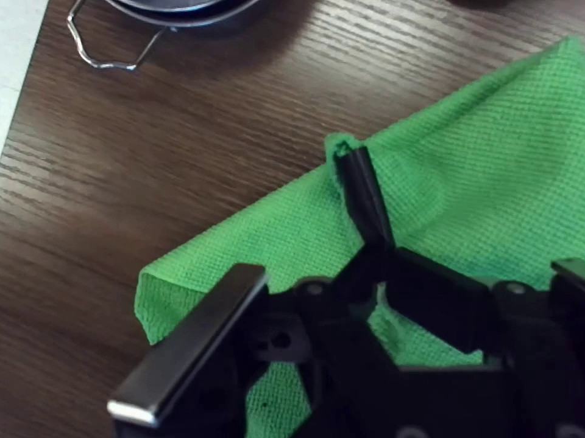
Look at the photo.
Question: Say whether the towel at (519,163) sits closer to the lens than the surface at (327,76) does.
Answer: Yes.

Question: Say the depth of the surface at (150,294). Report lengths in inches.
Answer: I'd say 7.2 in.

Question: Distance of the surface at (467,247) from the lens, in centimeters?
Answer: About 15.5 cm from the camera.

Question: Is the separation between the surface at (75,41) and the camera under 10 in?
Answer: Yes.

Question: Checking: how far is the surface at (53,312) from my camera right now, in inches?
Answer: It's roughly 8.9 in from the lens.

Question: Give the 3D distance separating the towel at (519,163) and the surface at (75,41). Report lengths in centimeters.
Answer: The distance is about 20.0 cm.

